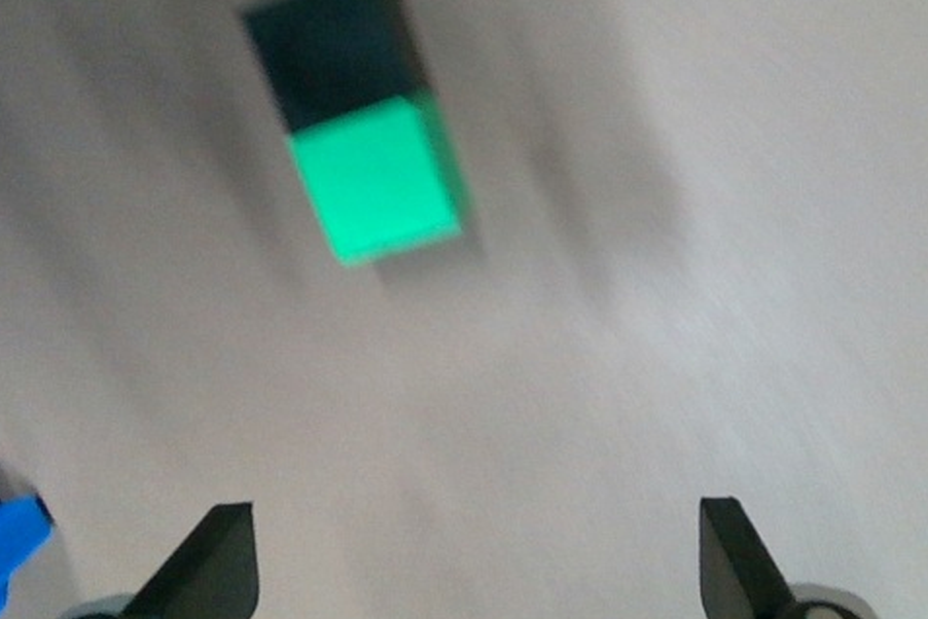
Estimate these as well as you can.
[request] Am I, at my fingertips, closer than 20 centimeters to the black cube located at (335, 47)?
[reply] yes
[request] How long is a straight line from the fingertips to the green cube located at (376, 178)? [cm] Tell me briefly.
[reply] Looks like 8.7 centimeters.
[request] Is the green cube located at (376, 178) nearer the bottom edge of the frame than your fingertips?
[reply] No.
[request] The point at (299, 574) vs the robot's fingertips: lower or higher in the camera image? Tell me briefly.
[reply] In the camera image, the point at (299, 574) appears lower than the robot's fingertips.
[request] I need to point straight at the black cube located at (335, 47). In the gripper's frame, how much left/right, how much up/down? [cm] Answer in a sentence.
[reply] Move the gripper 3.8 centimeters to the left and 10.4 centimeters up.
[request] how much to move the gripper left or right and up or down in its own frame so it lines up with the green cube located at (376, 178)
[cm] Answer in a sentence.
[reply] It's 2.8 centimeters to the left and 7.1 centimeters up in the gripper's frame.
